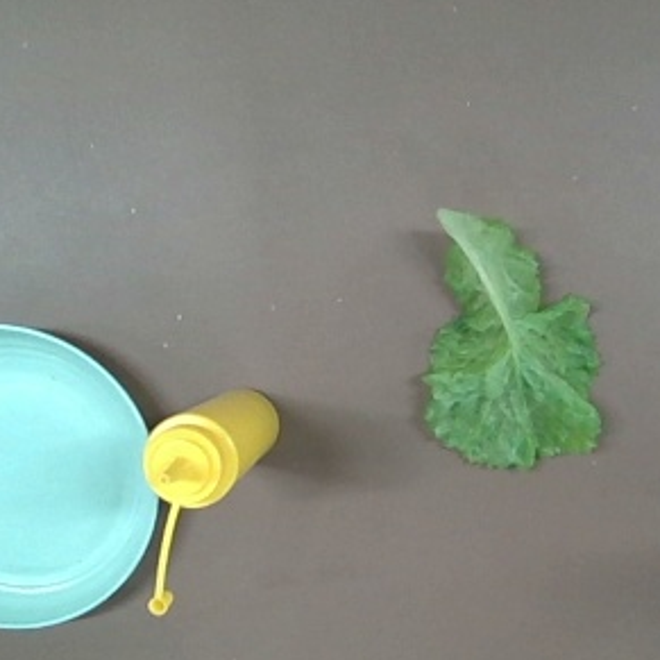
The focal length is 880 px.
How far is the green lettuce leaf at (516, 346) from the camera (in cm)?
55.3
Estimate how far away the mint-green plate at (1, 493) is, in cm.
57.4
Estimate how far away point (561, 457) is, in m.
0.575
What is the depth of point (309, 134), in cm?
54.5
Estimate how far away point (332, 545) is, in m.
0.586
